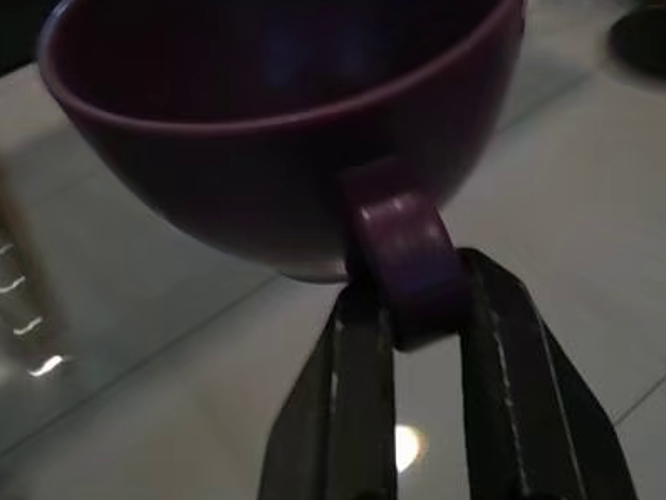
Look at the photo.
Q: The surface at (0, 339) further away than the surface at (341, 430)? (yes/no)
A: Yes.
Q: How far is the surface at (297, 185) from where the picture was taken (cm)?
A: 10.3
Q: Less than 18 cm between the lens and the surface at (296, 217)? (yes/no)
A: Yes.
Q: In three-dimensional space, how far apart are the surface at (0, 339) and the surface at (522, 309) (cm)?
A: 119.9
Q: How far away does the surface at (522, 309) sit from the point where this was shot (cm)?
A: 9.0
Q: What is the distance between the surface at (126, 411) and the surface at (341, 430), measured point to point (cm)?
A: 100.1
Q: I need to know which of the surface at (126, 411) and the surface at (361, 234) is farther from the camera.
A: surface at (126, 411)
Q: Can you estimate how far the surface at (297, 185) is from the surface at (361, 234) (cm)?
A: 1.7
